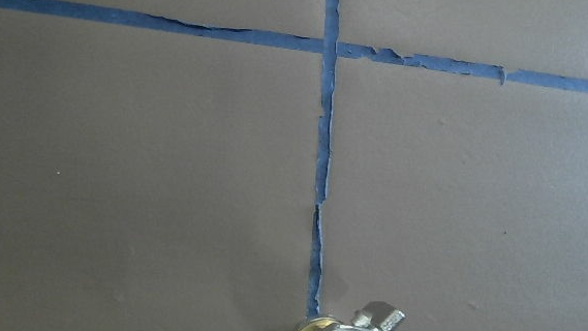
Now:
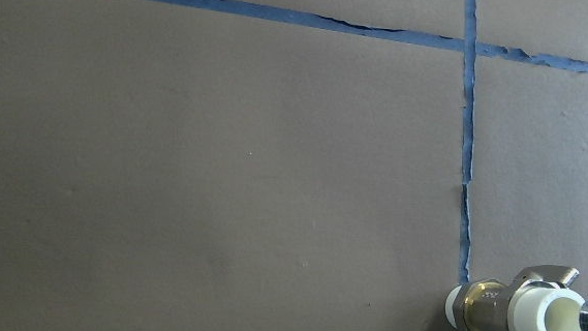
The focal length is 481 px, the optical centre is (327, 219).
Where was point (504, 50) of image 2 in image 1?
[372, 50]
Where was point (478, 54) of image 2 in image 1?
[340, 55]
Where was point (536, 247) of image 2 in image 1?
[402, 274]
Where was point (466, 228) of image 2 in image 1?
[318, 253]
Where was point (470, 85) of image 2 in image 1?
[329, 91]
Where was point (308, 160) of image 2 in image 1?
[129, 180]
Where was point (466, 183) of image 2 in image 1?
[319, 203]
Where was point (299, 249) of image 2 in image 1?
[114, 282]
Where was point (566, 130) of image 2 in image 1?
[444, 141]
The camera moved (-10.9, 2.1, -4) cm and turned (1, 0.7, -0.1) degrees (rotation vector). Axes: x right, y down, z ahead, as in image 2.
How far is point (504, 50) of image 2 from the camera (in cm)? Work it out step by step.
In image 1: (372, 50)
Lens distortion: small
Without the rotation = (372, 50) rotated by (-1, -0.7, 0.1) degrees = (366, 60)
Shift in x = 366 − 504 = -138 px
Pixels from centre = 366 − 327 = 39 px
Depth = (focal length × move right − pixels from centre × move ahead) / shift = (481 × (-10.9) − 39 × (-4)) / (-138) = (-5242.9 − (-156)) / (-138) = -5086.9 / (-138) = 36.9 cm
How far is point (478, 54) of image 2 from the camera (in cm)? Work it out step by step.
In image 1: (340, 55)
Lens distortion: small
Without the rotation = (340, 55) rotated by (-1, -0.7, 0.1) degrees = (334, 64)
Shift in x = 334 − 478 = -144 px
Pixels from centre = 334 − 327 = 7 px
Depth = (focal length × move right − pixels from centre × move ahead) / shift = (481 × (-10.9) − 7 × (-4)) / (-144) = (-5242.9 − (-28)) / (-144) = -5214.9 / (-144) = 36.2 cm
